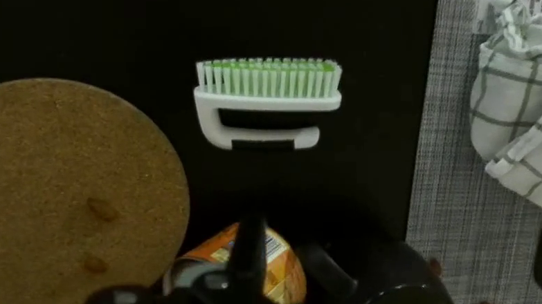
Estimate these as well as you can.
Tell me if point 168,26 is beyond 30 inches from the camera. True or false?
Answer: False
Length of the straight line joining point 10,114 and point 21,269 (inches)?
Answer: Around 4.4 inches
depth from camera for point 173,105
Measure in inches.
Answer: Around 14.7 inches
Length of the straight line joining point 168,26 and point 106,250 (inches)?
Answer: Around 6.6 inches
